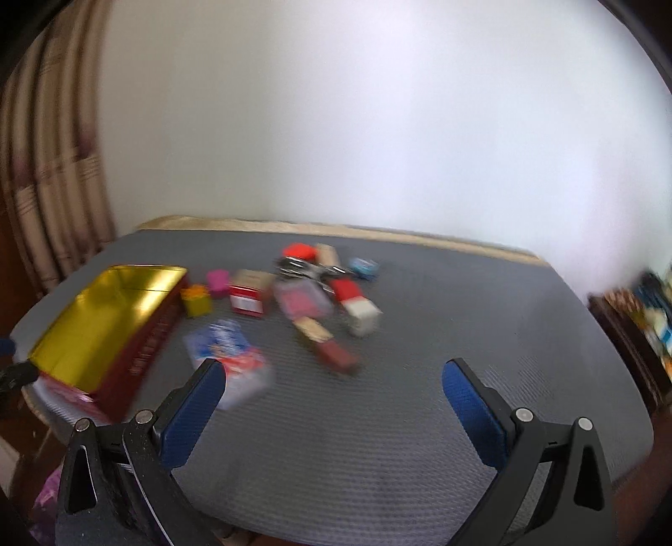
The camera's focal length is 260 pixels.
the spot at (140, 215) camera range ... 63 cm.
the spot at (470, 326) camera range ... 26 cm.
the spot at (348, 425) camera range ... 17 cm.
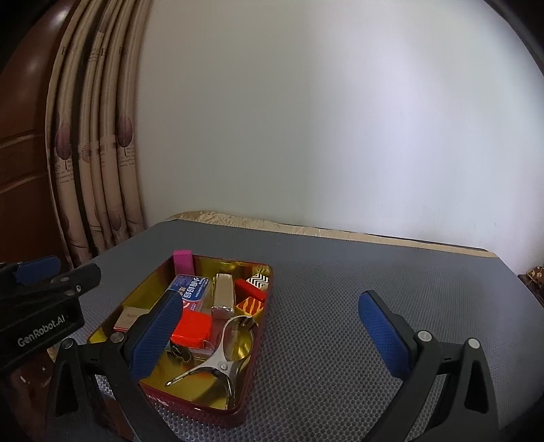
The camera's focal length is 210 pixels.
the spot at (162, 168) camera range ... 70 cm.
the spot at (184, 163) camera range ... 66 cm.
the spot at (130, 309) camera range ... 20 cm.
